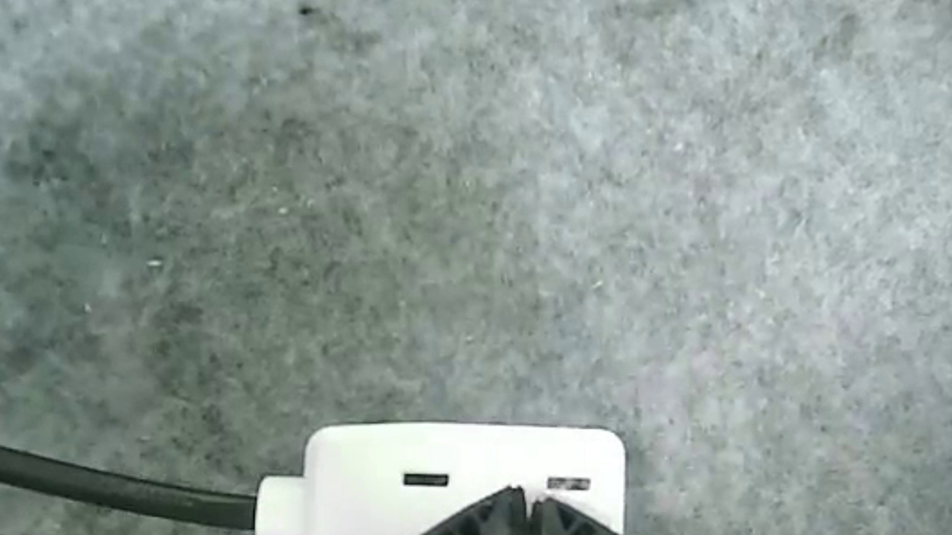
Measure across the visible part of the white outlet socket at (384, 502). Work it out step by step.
True size ≈ 6.2 cm
Endpoints: (255, 534), (621, 444)
Size in the image = √((621 − 255)² + (534 − 444)²) = 377 px
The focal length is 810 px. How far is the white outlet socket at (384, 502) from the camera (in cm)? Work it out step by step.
Depth = focal length × true size ÷ size in the image = 810 × 6.2 ÷ 377 = 13.3 cm
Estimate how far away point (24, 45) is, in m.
0.139
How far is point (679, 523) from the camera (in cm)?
14.9
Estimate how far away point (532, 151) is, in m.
0.151
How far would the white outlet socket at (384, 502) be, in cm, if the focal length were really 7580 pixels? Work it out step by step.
Depth = focal length × true size ÷ size in the image = 7580 × 6.2 ÷ 377 = 124.7 cm
